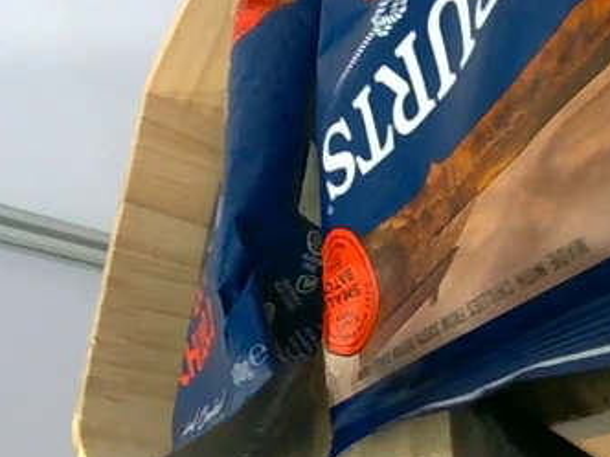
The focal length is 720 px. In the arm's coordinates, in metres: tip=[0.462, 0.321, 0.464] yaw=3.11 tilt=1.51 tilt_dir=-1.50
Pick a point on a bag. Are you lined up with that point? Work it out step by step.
Bag: at (590, 166)
Where the gripper would land if it went straight down: (379, 376)
Error right in the image ≈ 0.065 m
Error up in the image ≈ 0.006 m
Image right, in the arm's axes = (cos(yaw), sin(yaw)) = (cos(3.11), sin(3.11)) = (-1.000, 0.032)
Image up, in the arm's axes = (-sin(yaw), cos(yaw)) = (-0.032, -1.000)
Move = error right × image right + error up × image up = 0.065 × (-1.000, 0.032) + 0.006 × (-0.032, -1.000) = (-0.065, -0.004) m
Goal = tip + move = (0.462, 0.321) + (-0.065, -0.004) = (0.397, 0.317) m
Distance to move = √((-0.065)² + (-0.004)²) = 0.065 m
Lined up (within 0.02 m)? 0.065 ≥ 0.02, so no
